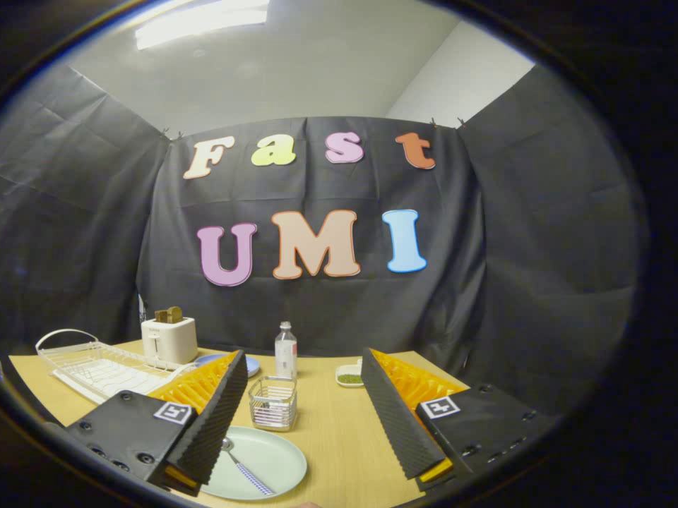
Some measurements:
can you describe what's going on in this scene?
a two-fingered gripper is held over a light wooden table with kitchen things on it, like a plate, a wire basket and a dish rack. black cloth hangs behind the table with colorful letters stuck on it. it's all seen through a round fisheye view.
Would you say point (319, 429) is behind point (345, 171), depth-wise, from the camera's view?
No.
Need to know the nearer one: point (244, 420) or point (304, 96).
Point (244, 420).
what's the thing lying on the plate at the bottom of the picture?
it's a spoon with a patterned handle.
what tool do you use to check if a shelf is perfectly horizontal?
a spirit level
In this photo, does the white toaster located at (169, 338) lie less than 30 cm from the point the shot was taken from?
No.
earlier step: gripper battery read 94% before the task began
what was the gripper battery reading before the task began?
the gripper battery read 94%.
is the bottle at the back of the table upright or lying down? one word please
upright
